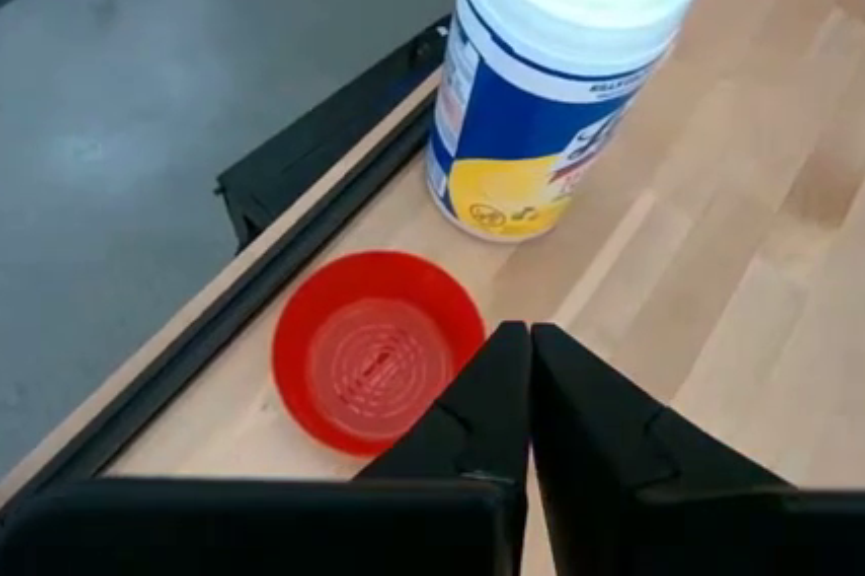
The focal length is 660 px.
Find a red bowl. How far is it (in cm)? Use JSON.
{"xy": [379, 337], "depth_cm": 41.3}
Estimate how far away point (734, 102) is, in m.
0.553
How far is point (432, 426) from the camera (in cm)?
6.9
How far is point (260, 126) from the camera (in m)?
1.509
